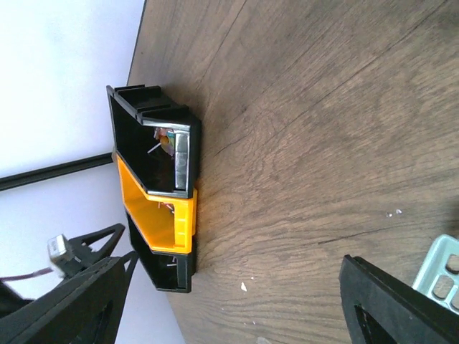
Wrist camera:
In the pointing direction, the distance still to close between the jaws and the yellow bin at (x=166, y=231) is 337 millimeters.
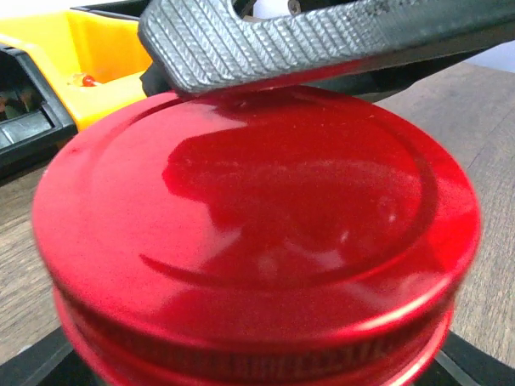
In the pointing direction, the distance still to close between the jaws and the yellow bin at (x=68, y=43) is 353 millimeters.
